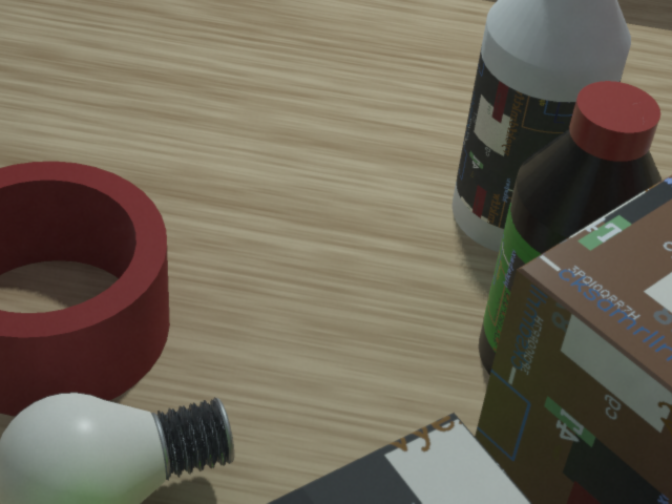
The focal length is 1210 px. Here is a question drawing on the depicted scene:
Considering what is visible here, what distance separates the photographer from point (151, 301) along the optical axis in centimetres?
47.7

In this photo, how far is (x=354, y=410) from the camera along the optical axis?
49.4 centimetres

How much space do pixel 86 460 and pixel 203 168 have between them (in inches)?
8.54

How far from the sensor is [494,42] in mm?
506

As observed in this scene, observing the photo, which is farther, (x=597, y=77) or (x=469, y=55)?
(x=469, y=55)

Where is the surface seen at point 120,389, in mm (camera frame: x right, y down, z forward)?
(-87, 55, 488)

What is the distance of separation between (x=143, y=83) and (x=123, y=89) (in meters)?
0.012

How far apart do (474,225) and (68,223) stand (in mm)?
185

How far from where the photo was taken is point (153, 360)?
1.645 ft

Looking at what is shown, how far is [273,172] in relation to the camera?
1.957ft

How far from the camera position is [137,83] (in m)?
0.640

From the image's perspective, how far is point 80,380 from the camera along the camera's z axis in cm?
47.1

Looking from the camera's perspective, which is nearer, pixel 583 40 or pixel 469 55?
pixel 583 40

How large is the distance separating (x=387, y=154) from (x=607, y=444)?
0.339 metres

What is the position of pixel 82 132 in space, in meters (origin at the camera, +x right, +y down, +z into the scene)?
(-0.127, -0.060, 0.607)

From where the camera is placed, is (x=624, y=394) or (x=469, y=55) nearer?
(x=624, y=394)

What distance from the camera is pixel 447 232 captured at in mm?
575
